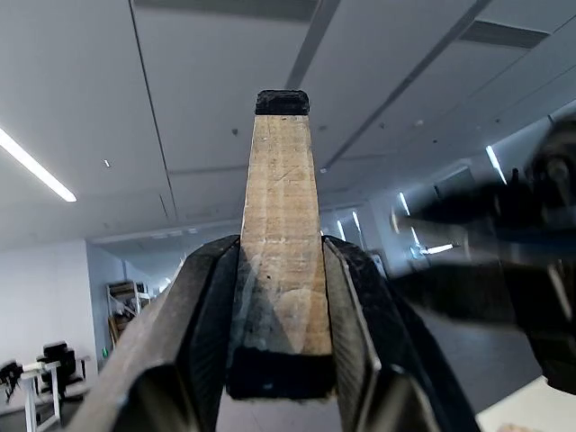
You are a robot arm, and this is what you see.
Looking at this photo, what's the depth of the surface at (310, 290)?
[1] 1.8 inches
[2] 0.5 inches
[3] 3.4 inches
[4] 1.0 inches
Answer: 3
Estimate the camera's range to the surface at (221, 310).
[1] 2.8 inches
[2] 5.7 inches
Answer: 1
What distance is the surface at (235, 307) from the camera at?
[1] 6.3 inches
[2] 24.4 inches
[3] 3.2 inches
[4] 12.4 inches
Answer: 3
the surface at (268, 257) vs the surface at (265, 188), which is further away
[1] the surface at (268, 257)
[2] the surface at (265, 188)
Answer: 2
